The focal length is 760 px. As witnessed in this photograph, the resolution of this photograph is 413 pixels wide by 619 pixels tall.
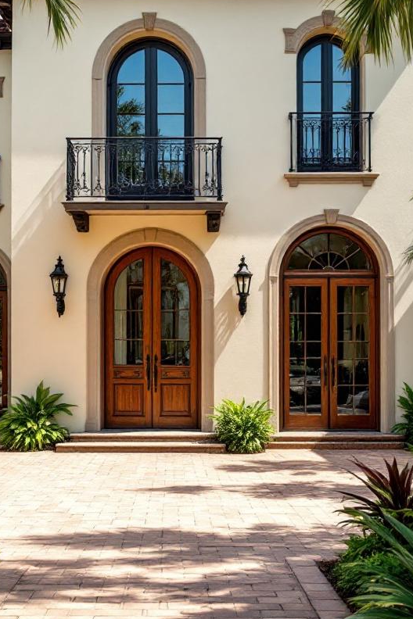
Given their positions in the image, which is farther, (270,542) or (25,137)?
(25,137)

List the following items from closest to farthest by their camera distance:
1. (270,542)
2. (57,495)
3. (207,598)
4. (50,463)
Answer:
(207,598), (270,542), (57,495), (50,463)

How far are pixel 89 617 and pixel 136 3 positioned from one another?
9.91 m

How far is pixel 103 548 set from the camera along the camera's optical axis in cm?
712

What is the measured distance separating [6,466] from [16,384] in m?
1.98

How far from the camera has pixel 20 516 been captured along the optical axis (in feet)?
26.8

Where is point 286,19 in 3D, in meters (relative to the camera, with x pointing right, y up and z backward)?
(1.34, 4.84, -12.31)

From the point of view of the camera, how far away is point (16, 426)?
12120mm

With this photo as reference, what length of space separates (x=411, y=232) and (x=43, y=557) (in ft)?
27.6

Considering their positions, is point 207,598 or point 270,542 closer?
point 207,598

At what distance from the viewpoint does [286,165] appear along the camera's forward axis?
1248 cm

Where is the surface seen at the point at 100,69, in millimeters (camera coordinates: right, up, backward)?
(-1766, 4017, -12244)

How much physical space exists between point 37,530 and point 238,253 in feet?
20.4

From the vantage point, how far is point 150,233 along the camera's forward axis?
12480 millimetres

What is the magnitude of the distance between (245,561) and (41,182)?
7.64 metres

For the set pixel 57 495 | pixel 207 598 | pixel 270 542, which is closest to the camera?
pixel 207 598

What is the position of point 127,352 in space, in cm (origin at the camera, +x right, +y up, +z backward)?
(-134, -71, -1280)

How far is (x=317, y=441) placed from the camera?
12540 millimetres

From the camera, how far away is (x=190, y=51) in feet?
40.4

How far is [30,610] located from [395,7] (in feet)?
18.8

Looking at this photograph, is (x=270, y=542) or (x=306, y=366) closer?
(x=270, y=542)

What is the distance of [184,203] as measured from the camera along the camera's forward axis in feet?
39.0

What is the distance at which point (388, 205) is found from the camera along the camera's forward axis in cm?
1267
